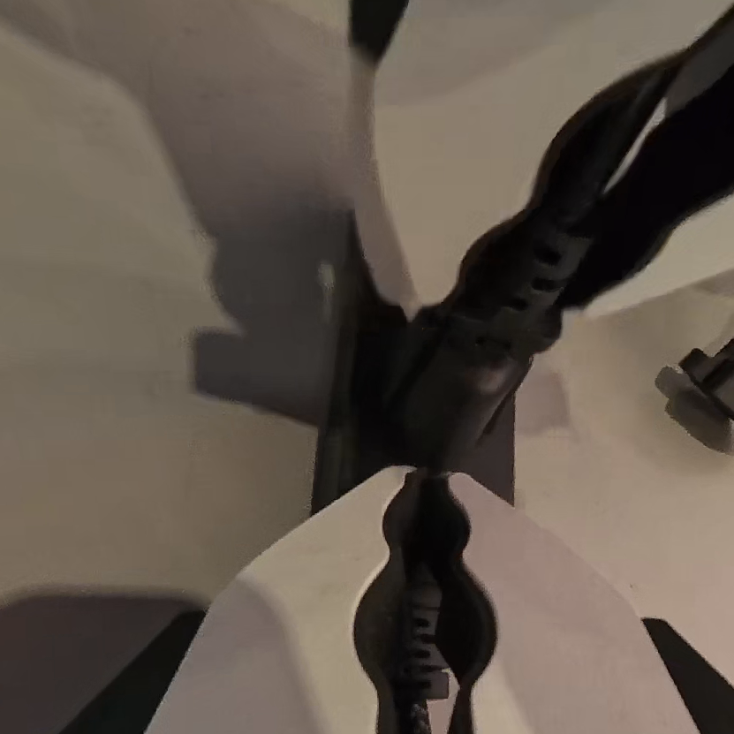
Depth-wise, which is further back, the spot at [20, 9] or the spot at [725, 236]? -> The spot at [20, 9] is the more distant one.
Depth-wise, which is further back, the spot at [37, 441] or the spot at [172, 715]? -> The spot at [37, 441] is the more distant one.
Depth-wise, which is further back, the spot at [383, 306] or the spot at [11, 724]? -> The spot at [383, 306] is the more distant one.
